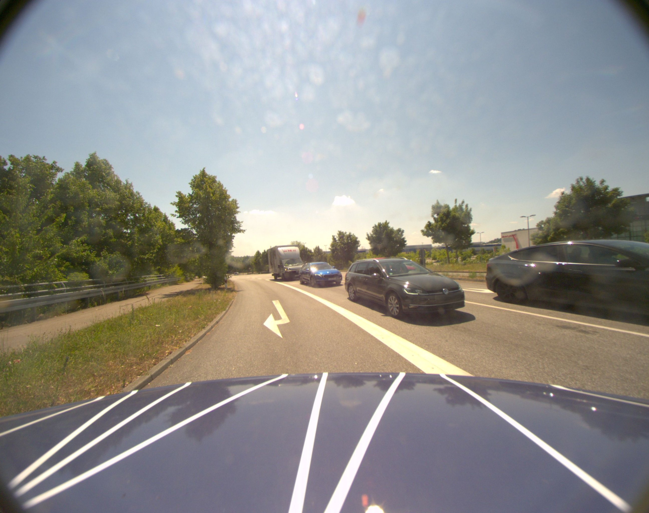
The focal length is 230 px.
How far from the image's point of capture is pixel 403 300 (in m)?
5.38

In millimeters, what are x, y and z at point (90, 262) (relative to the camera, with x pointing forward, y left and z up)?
(10353, 10673, -164)

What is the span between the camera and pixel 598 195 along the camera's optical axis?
20592mm

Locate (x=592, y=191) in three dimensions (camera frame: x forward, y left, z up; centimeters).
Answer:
(2094, -2449, 621)

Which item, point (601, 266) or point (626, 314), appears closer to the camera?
point (626, 314)

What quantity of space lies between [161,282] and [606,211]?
129 feet

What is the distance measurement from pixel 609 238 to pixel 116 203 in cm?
3934

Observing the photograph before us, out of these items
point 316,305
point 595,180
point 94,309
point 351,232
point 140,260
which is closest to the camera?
point 316,305

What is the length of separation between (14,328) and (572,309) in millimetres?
14928

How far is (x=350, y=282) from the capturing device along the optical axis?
8.28 metres

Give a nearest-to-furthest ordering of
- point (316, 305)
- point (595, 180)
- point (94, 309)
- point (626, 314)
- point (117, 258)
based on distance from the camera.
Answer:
1. point (626, 314)
2. point (316, 305)
3. point (94, 309)
4. point (117, 258)
5. point (595, 180)

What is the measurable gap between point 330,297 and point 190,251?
12.0 metres

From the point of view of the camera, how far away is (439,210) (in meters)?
29.0

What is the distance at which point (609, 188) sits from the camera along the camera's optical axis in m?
21.1

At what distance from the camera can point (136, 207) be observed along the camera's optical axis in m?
14.1

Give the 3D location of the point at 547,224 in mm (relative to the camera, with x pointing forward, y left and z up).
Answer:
(29871, -29052, 4542)

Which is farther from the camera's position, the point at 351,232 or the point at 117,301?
the point at 351,232

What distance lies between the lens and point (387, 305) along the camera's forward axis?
5865 mm

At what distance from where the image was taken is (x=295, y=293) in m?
12.3

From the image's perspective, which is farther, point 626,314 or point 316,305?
point 316,305

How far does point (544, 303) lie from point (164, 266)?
2868cm

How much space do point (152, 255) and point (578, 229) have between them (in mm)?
36883

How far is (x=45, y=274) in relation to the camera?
25.4 ft
